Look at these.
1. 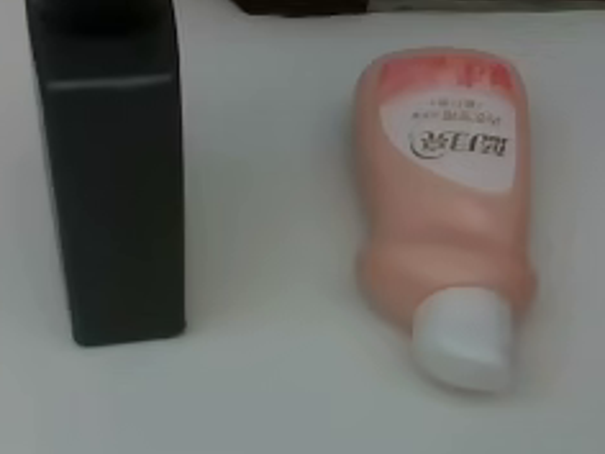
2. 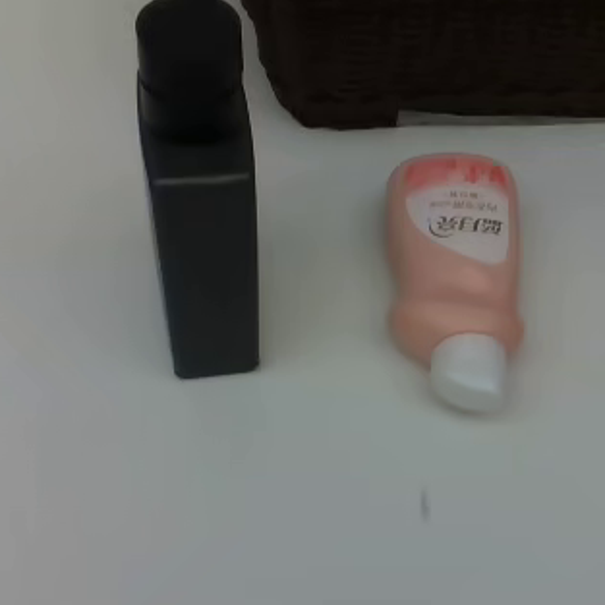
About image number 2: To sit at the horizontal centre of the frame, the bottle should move left.
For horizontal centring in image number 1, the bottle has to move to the left.
